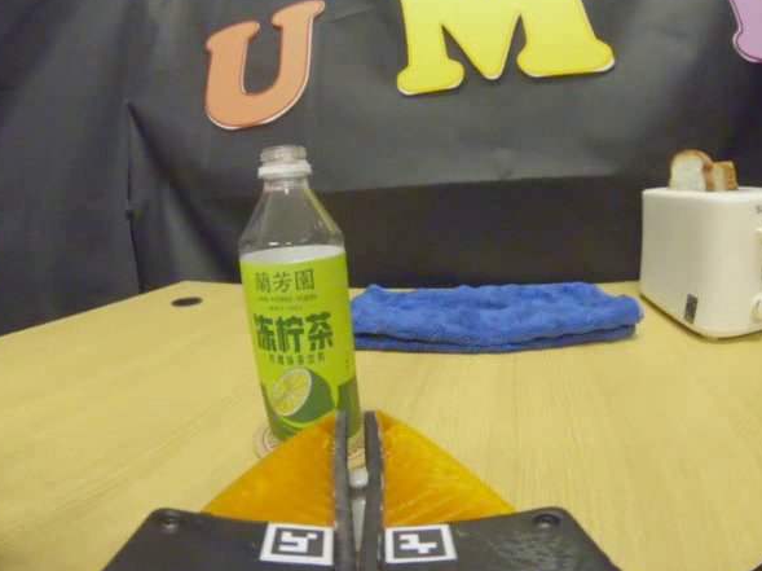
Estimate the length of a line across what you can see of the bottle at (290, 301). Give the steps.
Physical span ~ 5.3 cm
Endpoints: (246, 307), (349, 295)
Span in the image = sqrt((349 - 246)**2 + (307 - 295)**2) = 104 px
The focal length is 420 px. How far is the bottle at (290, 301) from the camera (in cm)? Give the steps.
Depth = focal length * physical span / span in the image = 420 * 5.3 / 104 = 21.4 cm
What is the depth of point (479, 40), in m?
0.574
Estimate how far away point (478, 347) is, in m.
0.390
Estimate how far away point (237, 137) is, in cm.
79.1
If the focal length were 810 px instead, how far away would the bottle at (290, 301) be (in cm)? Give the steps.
Depth = focal length * physical span / span in the image = 810 * 5.3 / 104 = 41.3 cm
